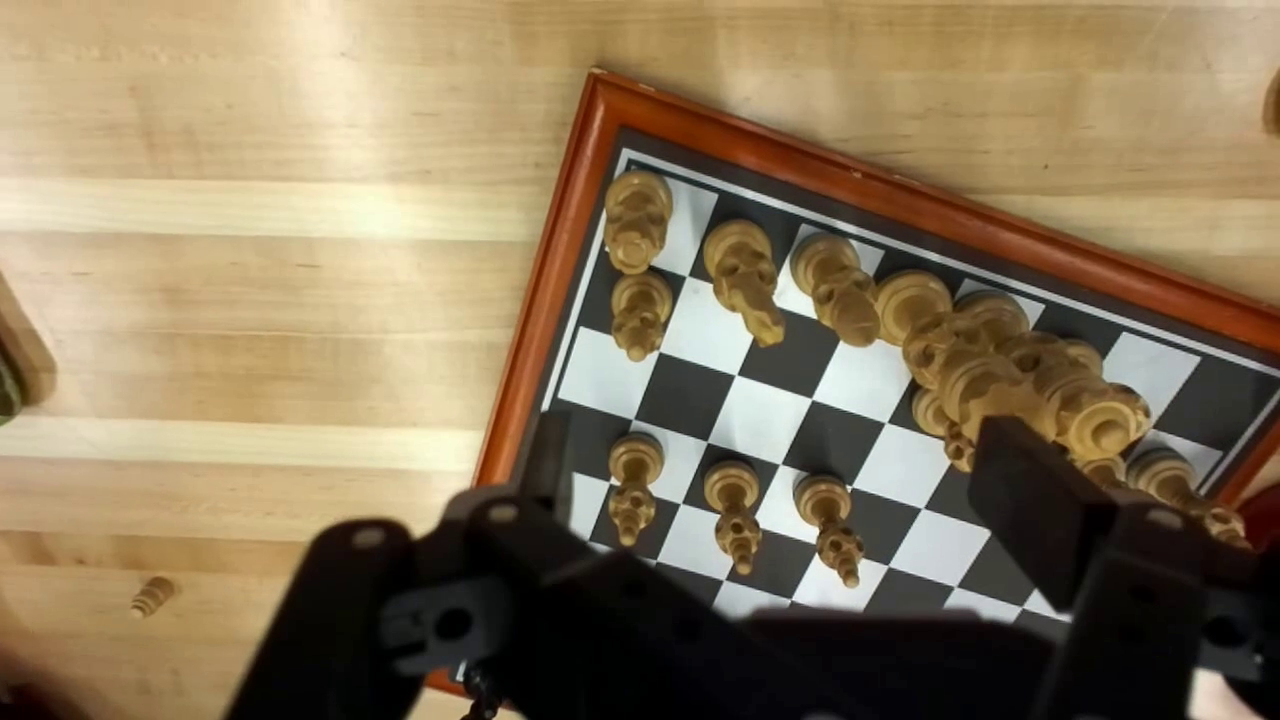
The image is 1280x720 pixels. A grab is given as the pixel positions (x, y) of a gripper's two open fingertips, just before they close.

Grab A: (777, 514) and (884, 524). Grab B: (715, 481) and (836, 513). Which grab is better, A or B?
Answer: A

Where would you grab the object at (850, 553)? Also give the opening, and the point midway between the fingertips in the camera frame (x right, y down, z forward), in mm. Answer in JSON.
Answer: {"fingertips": [[787, 527], [870, 504]], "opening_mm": 42, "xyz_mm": [92, 76, 362]}

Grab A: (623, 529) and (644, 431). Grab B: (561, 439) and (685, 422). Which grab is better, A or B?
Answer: A

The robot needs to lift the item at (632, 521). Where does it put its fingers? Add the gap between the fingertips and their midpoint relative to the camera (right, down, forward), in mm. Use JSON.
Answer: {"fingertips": [[570, 475], [696, 489]], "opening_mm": 61, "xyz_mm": [-4, 57, 349]}

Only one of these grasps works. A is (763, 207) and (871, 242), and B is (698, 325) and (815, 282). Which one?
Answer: B

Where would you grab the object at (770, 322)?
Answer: [[705, 304], [797, 273]]

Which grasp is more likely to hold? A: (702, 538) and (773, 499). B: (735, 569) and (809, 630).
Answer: A

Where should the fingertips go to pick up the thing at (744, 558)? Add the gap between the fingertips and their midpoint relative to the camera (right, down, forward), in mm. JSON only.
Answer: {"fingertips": [[697, 549], [776, 484]], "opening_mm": 52, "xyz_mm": [44, 74, 350]}

